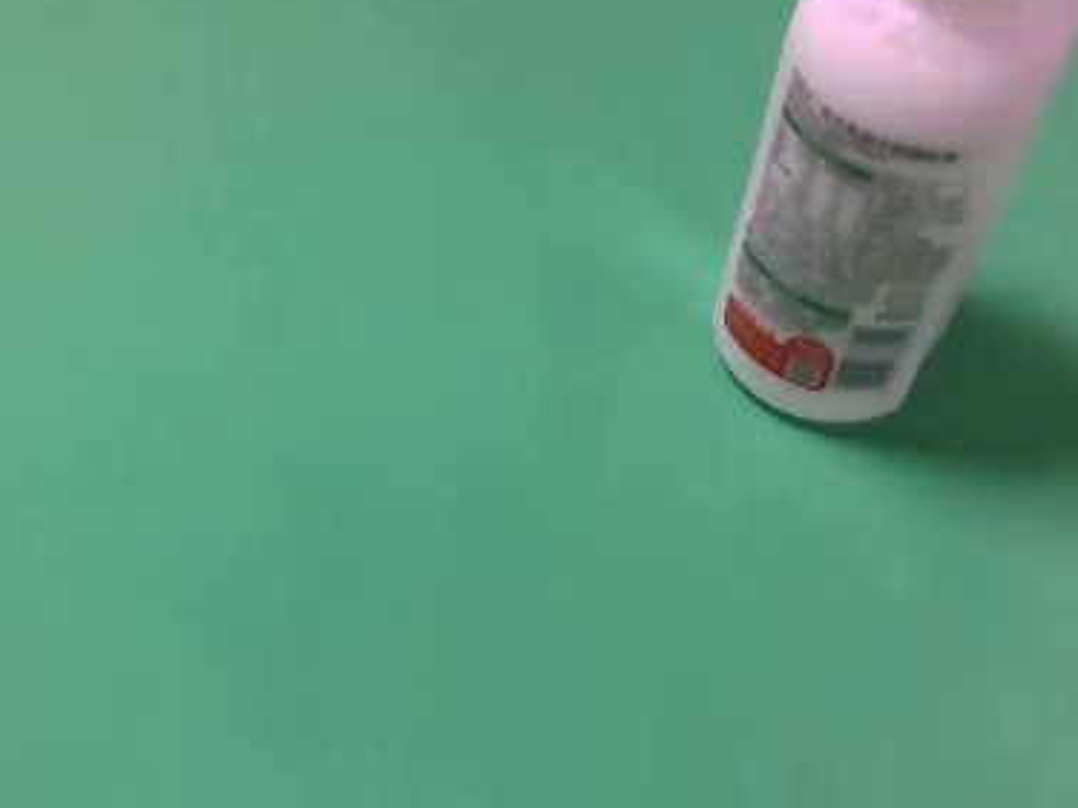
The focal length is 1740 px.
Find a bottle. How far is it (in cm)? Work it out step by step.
Location: (892, 142)
Edge pixels: (788, 33), (1027, 145)
Apparent span = √((1027 − 788)² + (145 − 33)²) = 264 px
Physical span ≈ 5.0 cm
Depth = focal length × physical span ÷ apparent span = 1740 × 5.0 ÷ 264 = 33.0 cm
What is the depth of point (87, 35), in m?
0.48
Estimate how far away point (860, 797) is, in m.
0.37
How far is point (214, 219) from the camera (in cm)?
44.9
